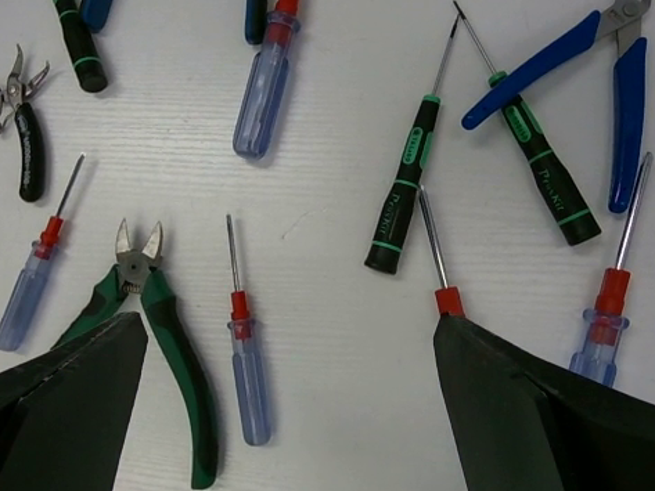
[request] How far is pixel (262, 216) from me, looking through this camera?
[reply] Roughly 0.306 m.
[request] Tell me the distance from the viewpoint to pixel (612, 43).
[reply] I'd say 0.292 m.
[request] how far away is pixel (452, 11) from the camera in this shot
[reply] It's roughly 0.302 m from the lens.
[request] distance camera pixel (465, 162)
[reply] Pixel (465, 162) sits about 0.296 m away.
[request] I want to know how far pixel (262, 216) is from pixel (465, 162).
[reply] approx 0.114 m
